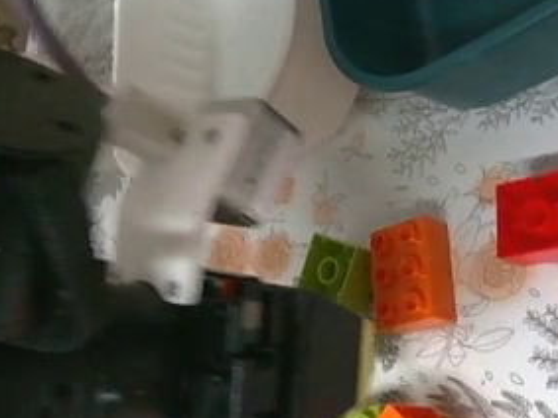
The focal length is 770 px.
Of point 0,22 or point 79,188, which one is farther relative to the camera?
point 0,22

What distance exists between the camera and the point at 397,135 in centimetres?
39.6

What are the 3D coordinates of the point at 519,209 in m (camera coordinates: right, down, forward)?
(0.096, 0.001, 0.309)

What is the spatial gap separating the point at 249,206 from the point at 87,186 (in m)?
0.095

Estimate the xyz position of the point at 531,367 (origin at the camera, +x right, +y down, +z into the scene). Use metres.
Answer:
(0.104, 0.066, 0.312)

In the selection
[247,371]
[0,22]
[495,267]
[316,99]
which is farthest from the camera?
[0,22]

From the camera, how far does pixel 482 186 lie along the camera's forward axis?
35.3 centimetres

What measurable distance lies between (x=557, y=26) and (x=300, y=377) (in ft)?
0.514

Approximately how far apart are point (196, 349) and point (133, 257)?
43mm

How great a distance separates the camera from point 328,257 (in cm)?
38.1

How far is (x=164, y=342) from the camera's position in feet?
0.842

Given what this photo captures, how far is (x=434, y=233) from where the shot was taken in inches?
13.82

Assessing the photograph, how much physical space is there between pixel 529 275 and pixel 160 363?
0.535ft

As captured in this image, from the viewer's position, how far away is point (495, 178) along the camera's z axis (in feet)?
1.141

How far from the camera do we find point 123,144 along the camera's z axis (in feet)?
0.944

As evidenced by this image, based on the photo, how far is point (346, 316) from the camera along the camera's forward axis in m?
0.290

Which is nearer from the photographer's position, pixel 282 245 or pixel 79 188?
pixel 79 188

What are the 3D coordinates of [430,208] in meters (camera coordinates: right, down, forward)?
(0.072, 0.000, 0.370)

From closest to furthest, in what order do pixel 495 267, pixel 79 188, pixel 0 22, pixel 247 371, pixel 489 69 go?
1. pixel 79 188
2. pixel 247 371
3. pixel 489 69
4. pixel 495 267
5. pixel 0 22

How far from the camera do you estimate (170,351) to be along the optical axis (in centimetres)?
25.8

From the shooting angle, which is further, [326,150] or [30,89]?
[326,150]

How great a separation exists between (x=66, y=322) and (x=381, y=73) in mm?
190

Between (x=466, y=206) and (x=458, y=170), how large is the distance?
1.9 cm
